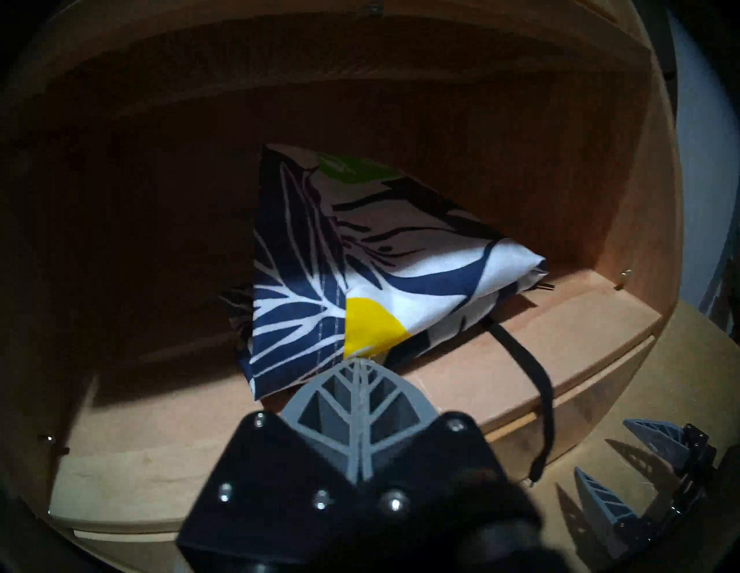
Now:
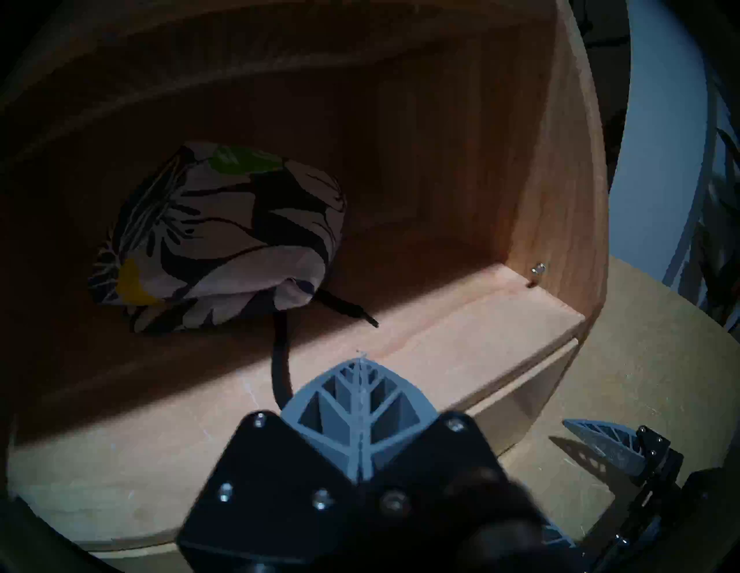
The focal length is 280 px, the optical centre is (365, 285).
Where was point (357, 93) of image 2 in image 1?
[445, 108]
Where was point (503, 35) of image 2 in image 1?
[607, 77]
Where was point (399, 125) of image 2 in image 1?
[492, 140]
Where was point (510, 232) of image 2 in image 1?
[602, 241]
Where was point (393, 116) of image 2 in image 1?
[486, 131]
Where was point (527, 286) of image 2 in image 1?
[615, 288]
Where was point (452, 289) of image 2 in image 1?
[553, 287]
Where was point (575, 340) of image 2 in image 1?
[652, 337]
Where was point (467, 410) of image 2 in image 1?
[582, 386]
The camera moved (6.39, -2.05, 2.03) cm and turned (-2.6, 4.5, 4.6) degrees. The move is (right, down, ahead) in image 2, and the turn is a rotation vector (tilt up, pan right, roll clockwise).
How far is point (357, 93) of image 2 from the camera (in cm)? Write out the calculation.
In image 1: (445, 108)
Lens distortion: too large to triangulate
Estimated depth ≈ 30.2 cm
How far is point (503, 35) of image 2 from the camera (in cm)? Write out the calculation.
In image 1: (607, 77)
Lens distortion: too large to triangulate
Estimated depth ≈ 12.9 cm
